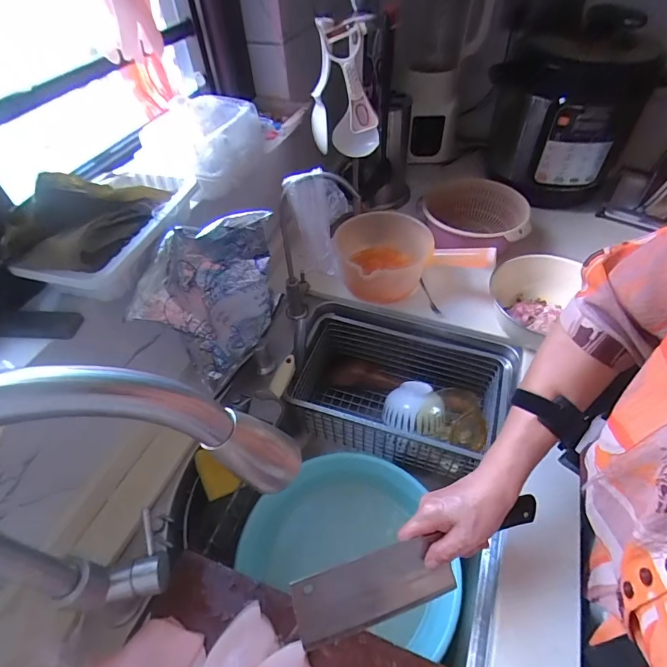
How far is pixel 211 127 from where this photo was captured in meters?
0.545

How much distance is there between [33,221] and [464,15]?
1.001 m

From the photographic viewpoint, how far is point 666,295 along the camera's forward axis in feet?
1.067

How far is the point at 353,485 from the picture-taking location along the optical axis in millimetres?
675

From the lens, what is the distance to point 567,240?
95.2 cm

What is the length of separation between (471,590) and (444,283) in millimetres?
514

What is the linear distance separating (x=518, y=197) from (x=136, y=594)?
93.3 cm

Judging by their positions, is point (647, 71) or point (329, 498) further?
point (647, 71)

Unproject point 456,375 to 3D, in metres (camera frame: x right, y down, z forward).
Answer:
(0.249, 0.085, 0.801)

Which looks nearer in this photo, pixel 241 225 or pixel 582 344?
pixel 582 344

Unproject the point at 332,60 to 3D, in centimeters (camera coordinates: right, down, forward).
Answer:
(-0.1, -42.4, 62.1)

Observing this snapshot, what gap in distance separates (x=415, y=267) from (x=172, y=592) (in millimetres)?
599

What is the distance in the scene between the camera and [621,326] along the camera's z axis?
382 millimetres

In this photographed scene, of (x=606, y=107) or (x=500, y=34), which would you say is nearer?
(x=606, y=107)

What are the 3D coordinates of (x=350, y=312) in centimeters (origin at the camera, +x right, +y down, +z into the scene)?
(3.4, -4.1, 79.6)

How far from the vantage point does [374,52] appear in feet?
2.282

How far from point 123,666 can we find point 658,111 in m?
1.281

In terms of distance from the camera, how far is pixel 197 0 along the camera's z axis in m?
0.609

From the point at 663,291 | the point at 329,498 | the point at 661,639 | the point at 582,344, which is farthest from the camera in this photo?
the point at 329,498

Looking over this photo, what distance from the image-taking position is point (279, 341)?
0.866 m

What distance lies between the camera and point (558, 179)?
2.862 feet

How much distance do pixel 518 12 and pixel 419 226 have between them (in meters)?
0.597

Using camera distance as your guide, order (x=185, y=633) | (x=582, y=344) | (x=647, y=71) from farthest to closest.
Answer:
(x=647, y=71)
(x=185, y=633)
(x=582, y=344)
